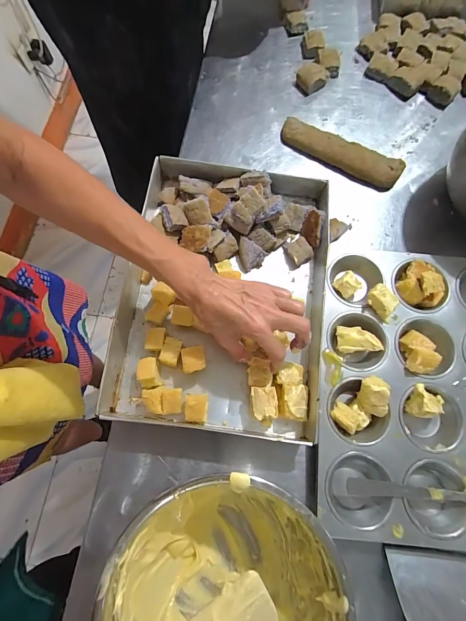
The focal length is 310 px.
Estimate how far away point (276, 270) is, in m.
0.362
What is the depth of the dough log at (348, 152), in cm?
46.3
